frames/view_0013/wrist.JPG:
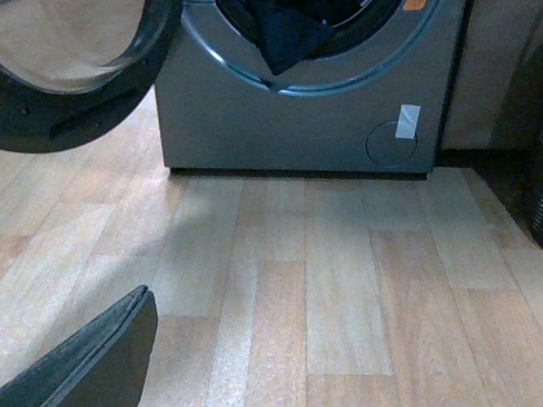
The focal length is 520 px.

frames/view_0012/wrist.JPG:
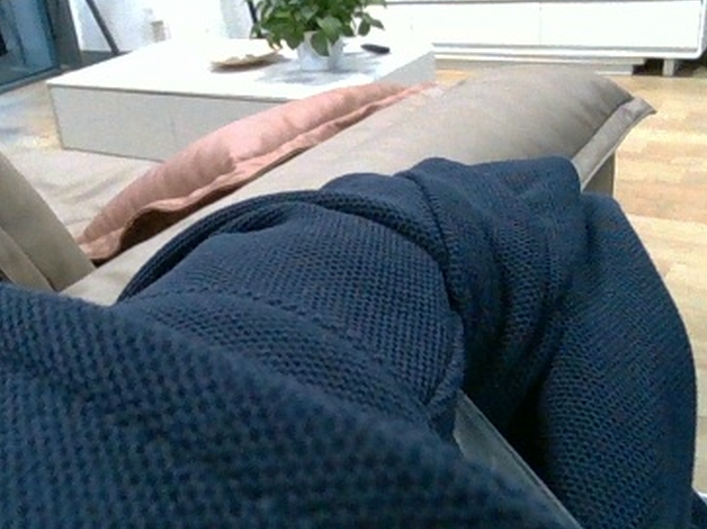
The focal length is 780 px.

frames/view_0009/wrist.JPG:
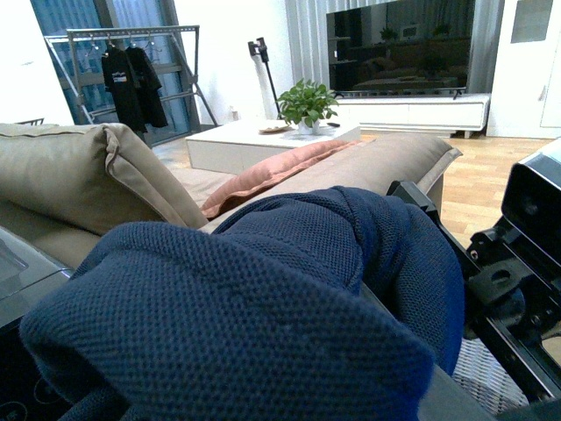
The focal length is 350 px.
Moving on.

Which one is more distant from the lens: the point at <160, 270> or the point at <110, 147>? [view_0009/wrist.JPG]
The point at <110, 147>, I'd say.
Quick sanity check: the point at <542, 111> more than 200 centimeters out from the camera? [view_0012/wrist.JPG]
no
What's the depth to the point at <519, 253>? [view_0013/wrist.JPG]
Maybe 97.9 centimeters.
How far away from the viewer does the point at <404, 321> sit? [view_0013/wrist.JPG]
Looks like 83.4 centimeters.
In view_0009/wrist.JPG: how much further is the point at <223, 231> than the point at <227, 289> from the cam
About 2.7 centimeters.
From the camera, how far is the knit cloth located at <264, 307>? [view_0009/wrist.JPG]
Looks like 6.0 centimeters.
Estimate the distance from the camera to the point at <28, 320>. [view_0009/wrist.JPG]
Depth: 6.9 centimeters.
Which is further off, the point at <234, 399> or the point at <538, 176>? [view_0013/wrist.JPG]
That would be the point at <538, 176>.
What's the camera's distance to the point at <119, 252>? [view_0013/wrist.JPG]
Roughly 96.7 centimeters.
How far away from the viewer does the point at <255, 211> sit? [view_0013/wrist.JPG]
Somewhere near 108.3 centimeters.
